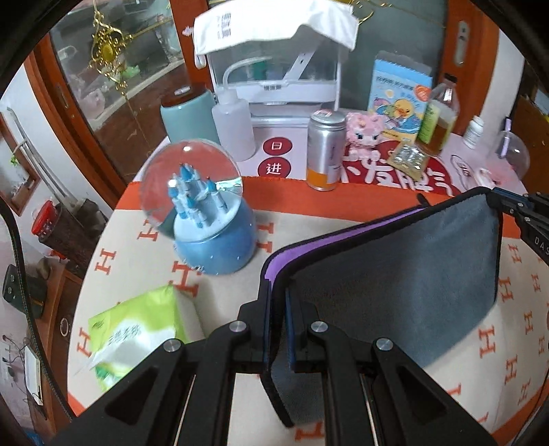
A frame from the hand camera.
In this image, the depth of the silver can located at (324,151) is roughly 25.5 cm.
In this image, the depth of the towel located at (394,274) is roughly 14.9 cm.
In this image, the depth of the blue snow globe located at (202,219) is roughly 19.3 cm.
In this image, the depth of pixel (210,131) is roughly 33.4 cm.
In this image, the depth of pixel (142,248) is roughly 28.2 cm.
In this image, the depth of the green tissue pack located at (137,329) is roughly 15.4 cm.
